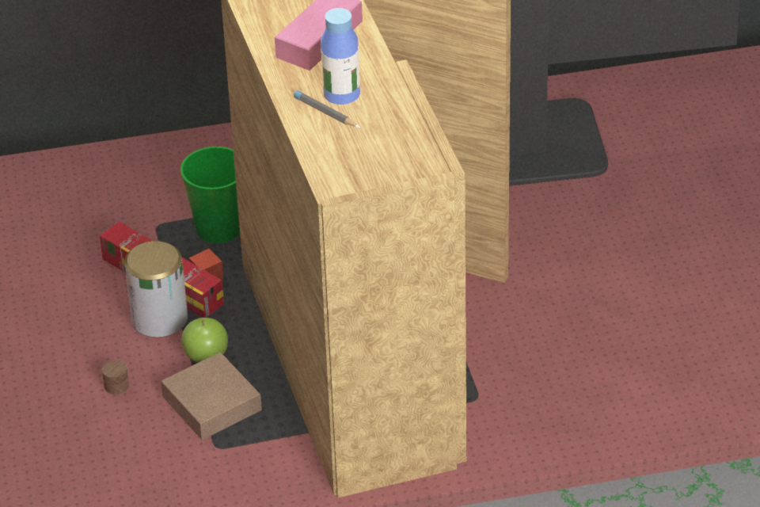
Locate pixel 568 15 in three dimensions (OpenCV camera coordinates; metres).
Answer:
(0.255, -0.323, 3.585)

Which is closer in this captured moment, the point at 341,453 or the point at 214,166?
the point at 341,453

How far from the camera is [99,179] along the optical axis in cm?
370.1

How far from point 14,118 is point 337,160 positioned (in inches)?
38.58

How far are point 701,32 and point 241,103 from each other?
2.355 ft

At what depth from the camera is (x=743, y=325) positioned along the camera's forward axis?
3.45m

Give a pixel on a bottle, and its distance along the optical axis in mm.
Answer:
(340, 59), 3012 mm

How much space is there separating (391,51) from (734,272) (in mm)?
569

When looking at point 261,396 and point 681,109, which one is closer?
point 261,396

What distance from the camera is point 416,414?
3.18m

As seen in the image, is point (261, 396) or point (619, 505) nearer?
point (261, 396)

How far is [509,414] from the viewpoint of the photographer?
3.34m

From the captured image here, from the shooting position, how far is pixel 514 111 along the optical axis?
3.65 m

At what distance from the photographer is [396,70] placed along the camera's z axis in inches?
122.07

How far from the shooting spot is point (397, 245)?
299.4cm

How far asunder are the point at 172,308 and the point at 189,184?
190mm

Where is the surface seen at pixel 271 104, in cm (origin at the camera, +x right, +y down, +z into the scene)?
(-12.6, -17.3, 307.3)

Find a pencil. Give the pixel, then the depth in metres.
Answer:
[324,108], 3.038 metres

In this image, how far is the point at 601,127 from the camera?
3759mm
